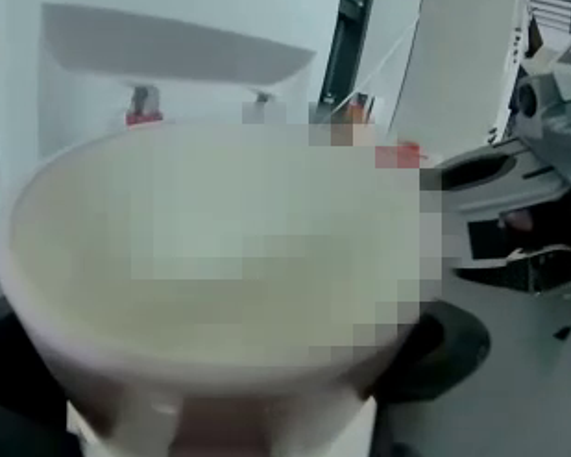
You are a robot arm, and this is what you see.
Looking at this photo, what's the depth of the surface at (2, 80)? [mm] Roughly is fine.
83
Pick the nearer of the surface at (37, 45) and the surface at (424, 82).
surface at (37, 45)
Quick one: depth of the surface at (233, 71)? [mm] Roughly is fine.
210
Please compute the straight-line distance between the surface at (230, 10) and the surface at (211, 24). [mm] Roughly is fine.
19
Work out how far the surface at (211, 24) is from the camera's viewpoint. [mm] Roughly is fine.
148
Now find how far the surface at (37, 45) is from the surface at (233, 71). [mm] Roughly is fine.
159
